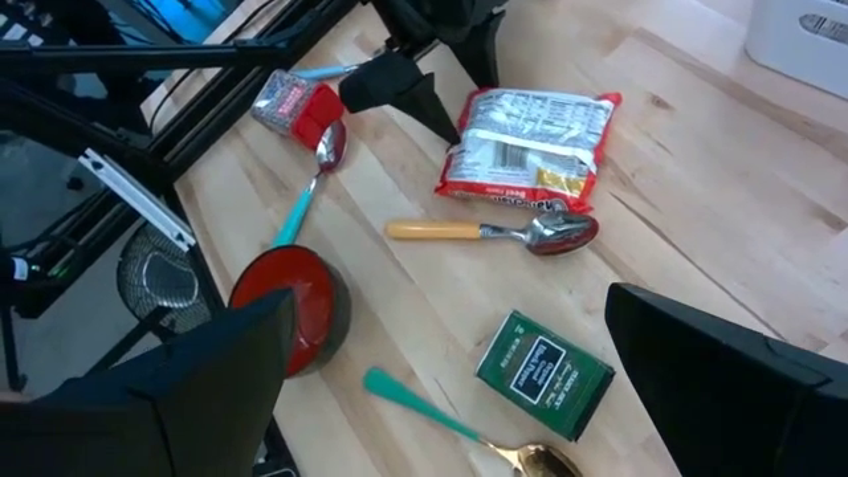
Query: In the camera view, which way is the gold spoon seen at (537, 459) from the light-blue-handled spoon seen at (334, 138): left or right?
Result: Right.
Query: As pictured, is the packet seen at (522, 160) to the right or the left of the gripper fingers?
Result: Right.
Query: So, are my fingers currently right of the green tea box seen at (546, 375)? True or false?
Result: False.
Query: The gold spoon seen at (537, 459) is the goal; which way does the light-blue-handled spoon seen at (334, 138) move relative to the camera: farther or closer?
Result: Closer.
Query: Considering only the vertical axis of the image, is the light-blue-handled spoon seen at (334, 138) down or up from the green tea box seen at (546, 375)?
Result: Up.
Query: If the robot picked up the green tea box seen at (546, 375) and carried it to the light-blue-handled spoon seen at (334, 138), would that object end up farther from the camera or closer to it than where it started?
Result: Farther.
